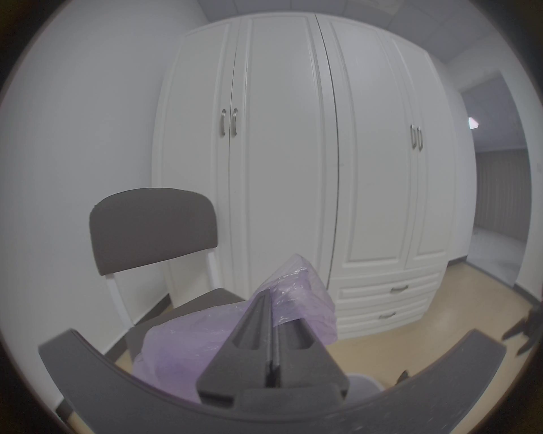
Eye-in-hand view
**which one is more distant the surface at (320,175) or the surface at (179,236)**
Farther: the surface at (320,175)

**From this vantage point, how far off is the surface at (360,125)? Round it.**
Close to 0.45 m.

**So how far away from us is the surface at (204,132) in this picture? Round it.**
Close to 0.50 m.

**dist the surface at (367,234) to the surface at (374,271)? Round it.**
About 0.18 m, straight-line.

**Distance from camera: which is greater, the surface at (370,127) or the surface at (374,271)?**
That would be the surface at (374,271).

